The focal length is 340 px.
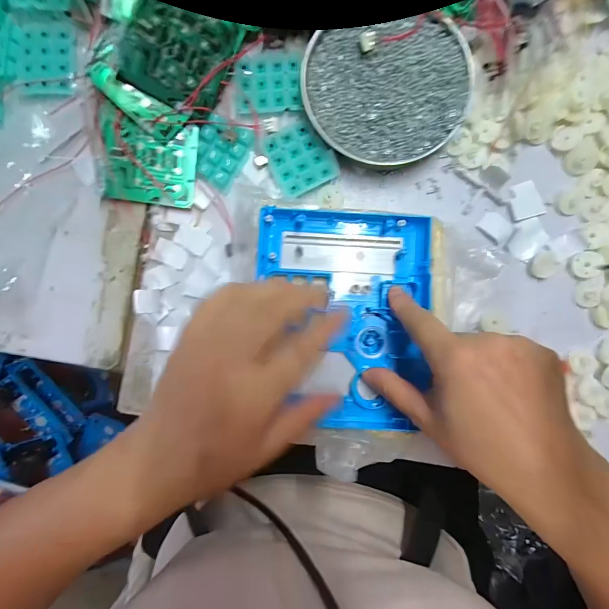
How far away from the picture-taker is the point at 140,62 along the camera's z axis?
246 mm

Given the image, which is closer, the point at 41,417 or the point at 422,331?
the point at 422,331

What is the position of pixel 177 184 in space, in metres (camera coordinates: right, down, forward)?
(-0.108, -0.101, 0.286)

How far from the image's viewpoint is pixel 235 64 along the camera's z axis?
29.1 centimetres

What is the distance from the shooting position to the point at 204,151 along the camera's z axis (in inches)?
11.44

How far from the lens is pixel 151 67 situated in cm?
25.5

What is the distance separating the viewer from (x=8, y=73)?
11.14 inches

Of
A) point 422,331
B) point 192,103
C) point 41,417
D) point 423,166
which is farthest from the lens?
point 41,417

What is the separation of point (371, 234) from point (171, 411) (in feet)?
0.62

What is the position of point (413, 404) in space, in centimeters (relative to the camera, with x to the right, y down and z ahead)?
(7.1, 6.5, 22.1)

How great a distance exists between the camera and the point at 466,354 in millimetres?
188

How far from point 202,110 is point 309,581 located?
0.35 metres

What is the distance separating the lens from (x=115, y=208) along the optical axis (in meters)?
0.28

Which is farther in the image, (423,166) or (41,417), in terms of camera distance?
(41,417)

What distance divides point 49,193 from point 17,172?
0.03 m

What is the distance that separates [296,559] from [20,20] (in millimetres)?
464

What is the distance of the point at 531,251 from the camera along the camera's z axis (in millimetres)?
295

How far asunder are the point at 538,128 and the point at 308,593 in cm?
38.6

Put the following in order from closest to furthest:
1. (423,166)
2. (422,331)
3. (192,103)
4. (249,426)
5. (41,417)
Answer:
(249,426) → (422,331) → (192,103) → (423,166) → (41,417)

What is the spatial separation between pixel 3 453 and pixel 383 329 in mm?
735

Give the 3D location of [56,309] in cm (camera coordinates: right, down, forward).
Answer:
(-21.4, 0.5, 29.2)

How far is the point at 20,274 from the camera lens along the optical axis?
0.948 feet
